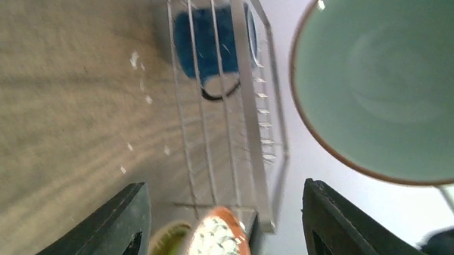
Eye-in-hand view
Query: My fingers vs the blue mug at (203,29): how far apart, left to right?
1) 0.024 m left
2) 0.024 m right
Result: 1
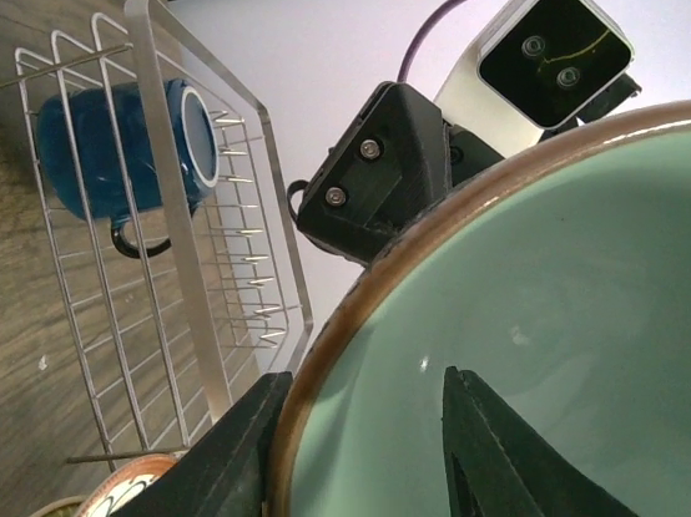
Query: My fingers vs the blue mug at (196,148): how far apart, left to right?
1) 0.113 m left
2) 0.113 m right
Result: 1
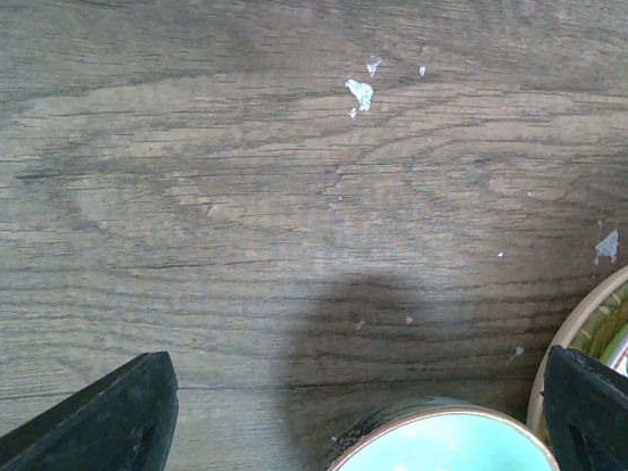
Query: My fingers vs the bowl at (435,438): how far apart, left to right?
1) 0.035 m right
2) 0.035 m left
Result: 1
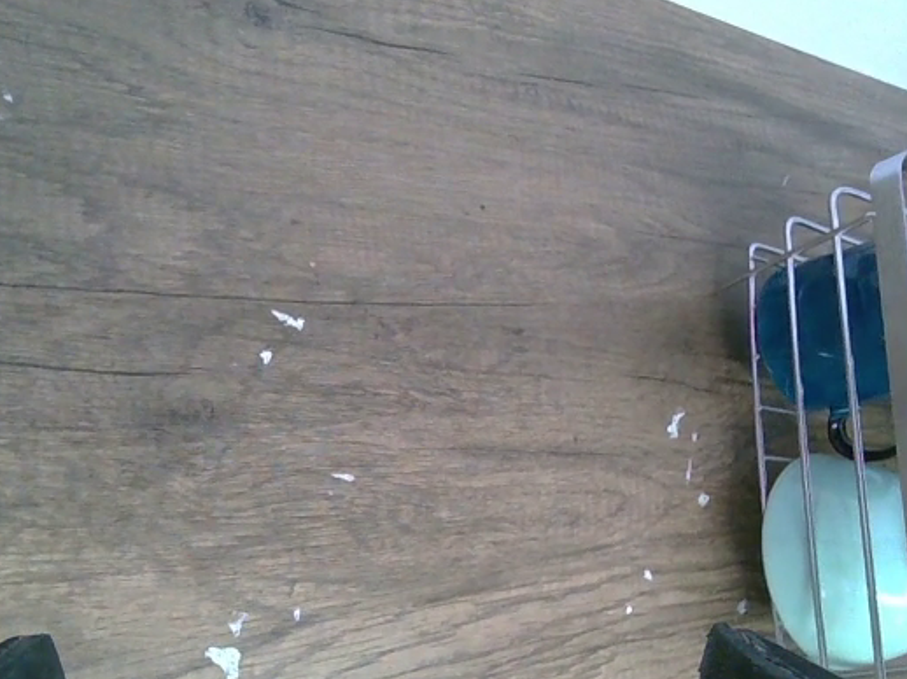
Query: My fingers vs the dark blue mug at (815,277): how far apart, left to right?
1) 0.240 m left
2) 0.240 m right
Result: 2
